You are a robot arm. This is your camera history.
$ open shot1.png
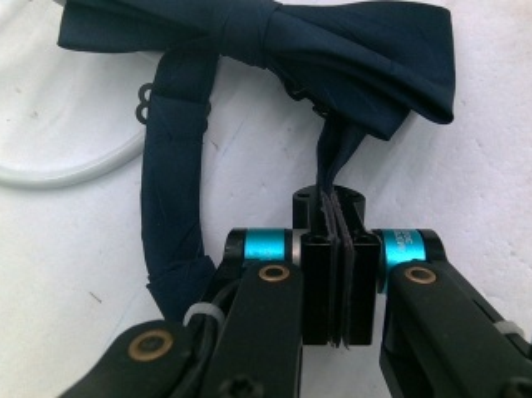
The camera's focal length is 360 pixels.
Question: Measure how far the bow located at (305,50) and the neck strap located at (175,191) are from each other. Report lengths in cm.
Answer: I get 5.6 centimeters.

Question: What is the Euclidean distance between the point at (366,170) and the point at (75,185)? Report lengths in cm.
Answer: Roughly 10.2 centimeters in a straight line.

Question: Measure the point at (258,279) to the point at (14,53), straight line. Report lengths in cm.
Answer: Roughly 14.0 centimeters in a straight line.

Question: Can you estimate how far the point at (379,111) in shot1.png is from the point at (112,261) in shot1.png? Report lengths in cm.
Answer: Best guess: 10.0 centimeters.

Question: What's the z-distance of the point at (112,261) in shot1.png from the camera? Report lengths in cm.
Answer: Maybe 12.8 centimeters.

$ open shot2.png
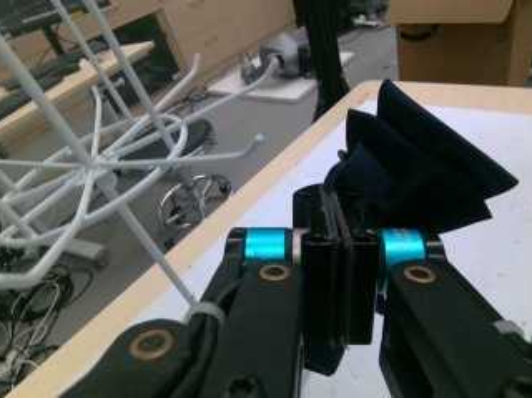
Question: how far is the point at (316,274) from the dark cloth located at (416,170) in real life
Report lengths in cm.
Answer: roughly 5.7 centimeters

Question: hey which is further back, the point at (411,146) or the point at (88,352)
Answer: The point at (88,352) is further.

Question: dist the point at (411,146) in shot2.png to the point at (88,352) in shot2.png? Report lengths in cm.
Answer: Just about 39.2 centimeters.

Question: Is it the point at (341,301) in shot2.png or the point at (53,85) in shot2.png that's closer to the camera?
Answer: Going with the point at (341,301) in shot2.png.

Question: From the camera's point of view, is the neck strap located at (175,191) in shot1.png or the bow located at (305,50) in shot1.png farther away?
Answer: The neck strap, it's more distant.

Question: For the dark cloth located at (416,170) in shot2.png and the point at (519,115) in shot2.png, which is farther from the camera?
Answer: The point at (519,115) in shot2.png is further away.

